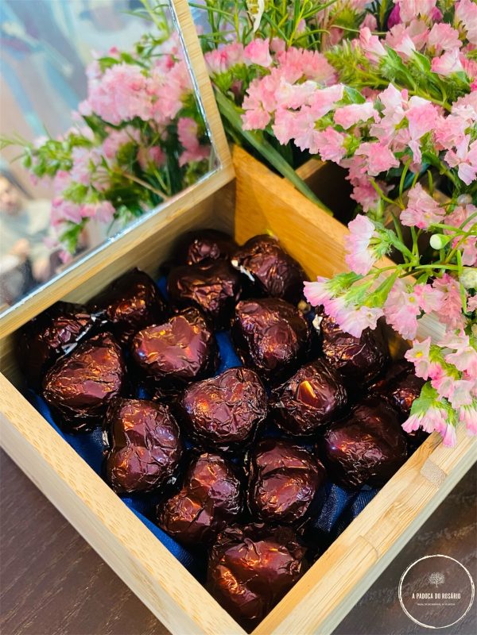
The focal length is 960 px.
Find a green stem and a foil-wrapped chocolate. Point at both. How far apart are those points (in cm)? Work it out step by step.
Green stem: at (265, 149), depth: about 40.1 cm
Foil-wrapped chocolate: at (254, 570), depth: about 33.5 cm
Difference in the image plane: about 15.9 cm
Depth difference = 40.1 - 33.5 = 6.6 cm
Straight-line distance = sqrt(difference in the image plane^2 + depth difference^2) = sqrt(15.9^2 + 6.6^2) = 17.2 cm
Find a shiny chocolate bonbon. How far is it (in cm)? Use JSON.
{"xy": [86, 382], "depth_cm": 36.6}
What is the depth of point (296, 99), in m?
0.345
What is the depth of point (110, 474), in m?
0.353
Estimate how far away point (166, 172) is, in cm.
42.0
